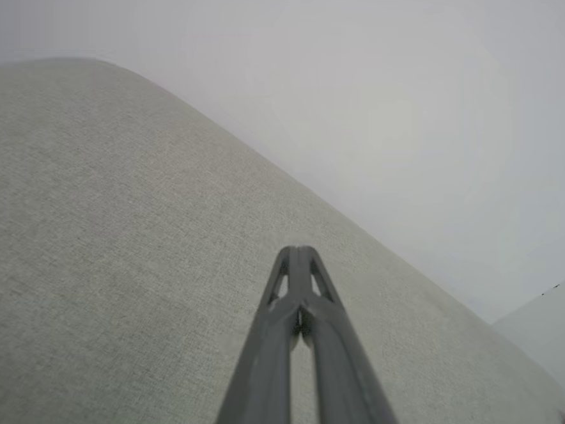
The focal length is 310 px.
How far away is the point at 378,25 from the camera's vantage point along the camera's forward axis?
50.5 cm

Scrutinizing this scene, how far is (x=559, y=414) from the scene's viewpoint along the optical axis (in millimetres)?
427

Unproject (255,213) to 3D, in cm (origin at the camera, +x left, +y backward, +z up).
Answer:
(2.9, -33.7, -0.1)

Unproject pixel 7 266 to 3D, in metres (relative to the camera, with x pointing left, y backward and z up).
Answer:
(0.152, -0.176, -0.030)

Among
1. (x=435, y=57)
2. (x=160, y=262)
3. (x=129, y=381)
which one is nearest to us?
(x=129, y=381)

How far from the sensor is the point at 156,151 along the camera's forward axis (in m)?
0.327

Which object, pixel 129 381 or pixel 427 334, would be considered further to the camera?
pixel 427 334

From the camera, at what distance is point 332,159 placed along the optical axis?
643 millimetres

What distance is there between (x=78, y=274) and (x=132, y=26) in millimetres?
551

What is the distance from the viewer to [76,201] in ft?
0.753

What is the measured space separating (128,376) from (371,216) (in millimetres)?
604

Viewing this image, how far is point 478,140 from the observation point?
58.1cm

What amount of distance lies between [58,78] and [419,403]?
485 mm

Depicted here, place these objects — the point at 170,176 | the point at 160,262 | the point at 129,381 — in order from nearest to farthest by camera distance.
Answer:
the point at 129,381 → the point at 160,262 → the point at 170,176

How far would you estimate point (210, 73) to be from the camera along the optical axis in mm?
590

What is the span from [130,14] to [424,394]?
0.720 m

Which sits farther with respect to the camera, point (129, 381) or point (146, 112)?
point (146, 112)

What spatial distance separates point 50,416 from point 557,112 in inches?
30.46

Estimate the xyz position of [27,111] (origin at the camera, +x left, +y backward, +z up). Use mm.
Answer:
(223, -276, 88)

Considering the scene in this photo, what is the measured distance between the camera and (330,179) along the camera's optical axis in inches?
26.22

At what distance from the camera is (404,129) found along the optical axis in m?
0.592

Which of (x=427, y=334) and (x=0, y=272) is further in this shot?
(x=427, y=334)

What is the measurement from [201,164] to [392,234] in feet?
1.674
